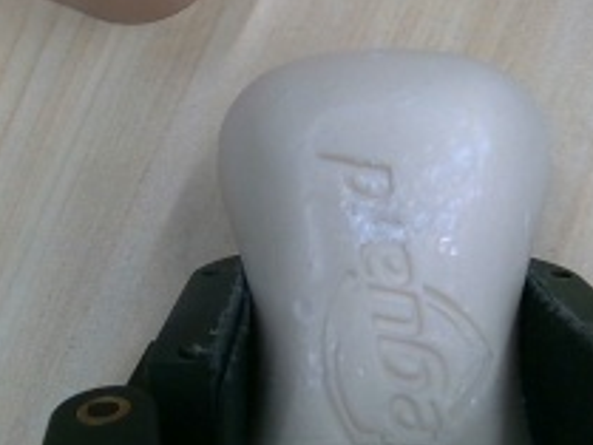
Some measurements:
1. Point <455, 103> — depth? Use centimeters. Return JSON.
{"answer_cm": 7.7}
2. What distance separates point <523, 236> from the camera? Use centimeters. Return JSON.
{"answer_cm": 7.8}
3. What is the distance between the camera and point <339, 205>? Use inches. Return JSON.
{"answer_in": 2.9}
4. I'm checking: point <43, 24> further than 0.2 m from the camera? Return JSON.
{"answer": false}
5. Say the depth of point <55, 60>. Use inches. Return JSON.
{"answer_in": 5.4}
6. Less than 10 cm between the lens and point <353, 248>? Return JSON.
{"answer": true}
